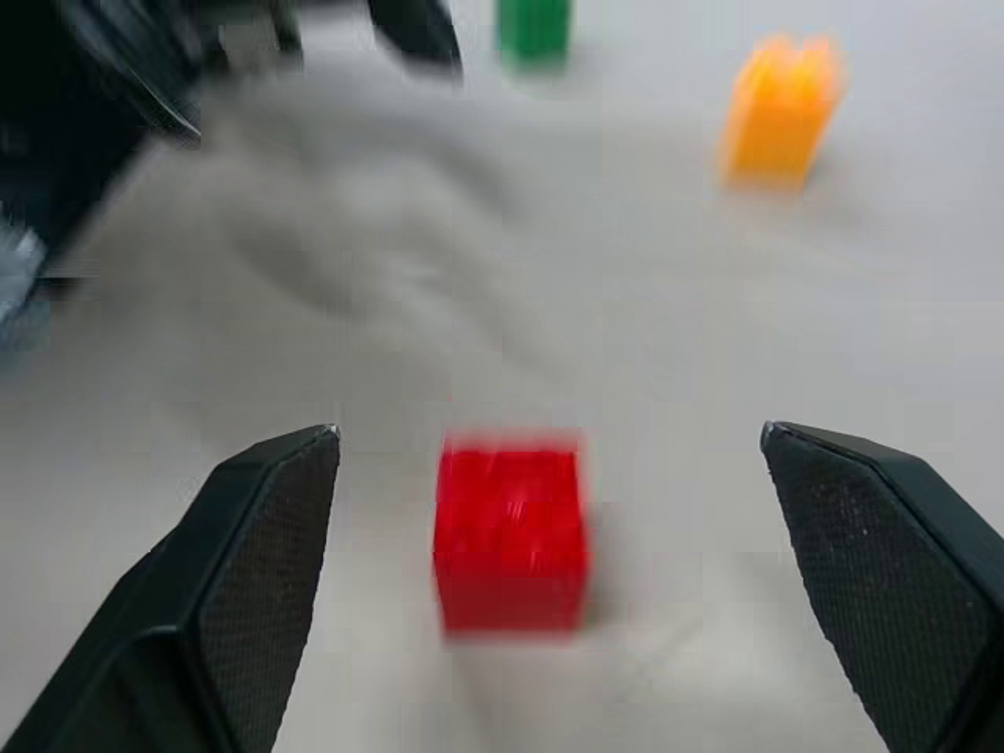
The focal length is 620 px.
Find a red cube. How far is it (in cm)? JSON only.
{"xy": [510, 552], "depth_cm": 12.0}
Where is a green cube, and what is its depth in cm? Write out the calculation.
Pixel: (535, 27)
Opposite edges: (498, 32), (570, 32)
Size in pixels = 570 - 498 = 72 px
Real size: about 3.8 cm
Depth = focal length * real size / size in pixels = 620 * 3.8 / 72 = 32.7 cm
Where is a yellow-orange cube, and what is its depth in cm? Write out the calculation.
Pixel: (786, 94)
Opposite edges: (733, 101), (827, 121)
Size in pixels = sqrt((827 - 733)^2 + (121 - 101)^2) = 96 px
Real size: about 3.6 cm
Depth = focal length * real size / size in pixels = 620 * 3.6 / 96 = 23.2 cm
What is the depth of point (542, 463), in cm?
13.1
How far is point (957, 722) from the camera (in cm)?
6.1
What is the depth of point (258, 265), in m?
0.22
